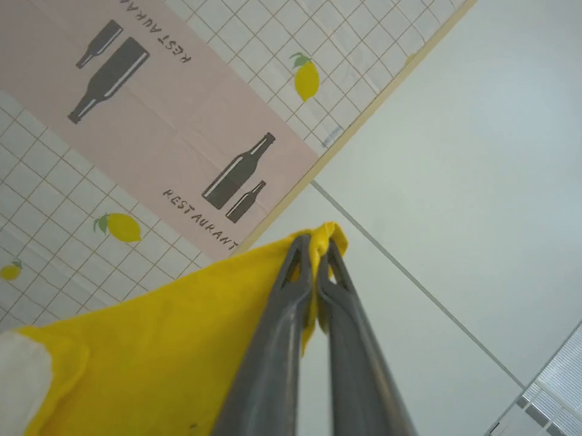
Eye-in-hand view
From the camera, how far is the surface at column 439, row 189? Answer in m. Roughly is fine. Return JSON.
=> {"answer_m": 0.83}
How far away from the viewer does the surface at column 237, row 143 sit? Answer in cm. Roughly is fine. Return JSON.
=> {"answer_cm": 57}
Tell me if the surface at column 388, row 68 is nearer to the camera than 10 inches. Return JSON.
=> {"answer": false}
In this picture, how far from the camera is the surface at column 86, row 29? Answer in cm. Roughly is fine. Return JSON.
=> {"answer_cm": 50}
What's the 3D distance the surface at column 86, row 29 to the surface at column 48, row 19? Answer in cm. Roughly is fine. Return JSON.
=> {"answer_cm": 6}
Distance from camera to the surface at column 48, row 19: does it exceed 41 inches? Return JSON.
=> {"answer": false}
